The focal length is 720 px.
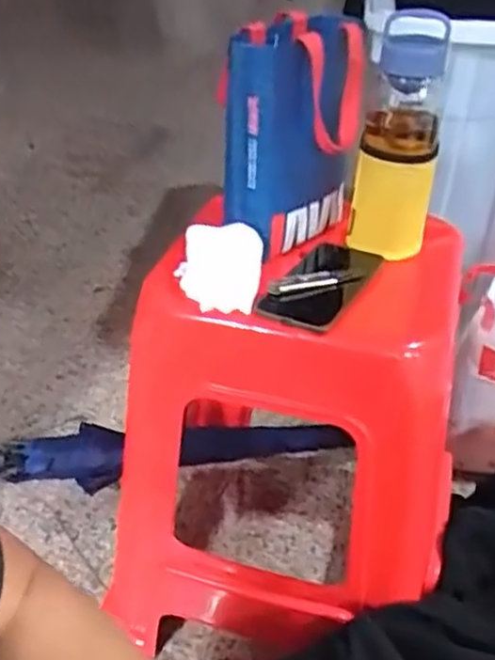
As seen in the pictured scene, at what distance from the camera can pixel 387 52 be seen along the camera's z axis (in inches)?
26.10

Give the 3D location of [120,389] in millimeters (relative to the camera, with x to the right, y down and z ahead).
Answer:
(-229, 108, 1284)

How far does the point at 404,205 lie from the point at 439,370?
0.627 ft

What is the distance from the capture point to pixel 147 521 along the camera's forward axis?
80.1 cm

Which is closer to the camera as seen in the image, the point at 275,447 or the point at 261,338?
the point at 261,338

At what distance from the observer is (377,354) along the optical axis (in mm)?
641

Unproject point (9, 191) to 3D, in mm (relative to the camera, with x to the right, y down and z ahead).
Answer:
(-596, -347, 1791)

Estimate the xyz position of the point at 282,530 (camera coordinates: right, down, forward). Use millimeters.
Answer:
(52, 298, 1057)

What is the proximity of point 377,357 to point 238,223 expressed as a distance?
0.191 m

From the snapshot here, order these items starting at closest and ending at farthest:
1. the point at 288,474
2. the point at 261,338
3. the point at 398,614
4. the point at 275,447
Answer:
the point at 261,338 → the point at 398,614 → the point at 275,447 → the point at 288,474

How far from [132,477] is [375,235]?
38.0 centimetres

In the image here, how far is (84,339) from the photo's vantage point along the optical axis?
1.388 meters

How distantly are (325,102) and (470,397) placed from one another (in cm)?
56.8

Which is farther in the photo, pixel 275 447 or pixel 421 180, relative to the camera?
pixel 275 447

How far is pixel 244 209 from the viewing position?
721mm

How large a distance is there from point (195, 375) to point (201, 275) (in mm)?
99

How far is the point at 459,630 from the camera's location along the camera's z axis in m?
0.751

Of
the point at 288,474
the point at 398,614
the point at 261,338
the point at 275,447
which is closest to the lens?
the point at 261,338

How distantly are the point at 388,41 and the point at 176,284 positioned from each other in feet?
0.945

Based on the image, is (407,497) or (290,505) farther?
(290,505)

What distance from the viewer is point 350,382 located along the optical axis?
0.653m

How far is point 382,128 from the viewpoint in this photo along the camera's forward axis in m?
0.718

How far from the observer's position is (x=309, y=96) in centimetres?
65.6
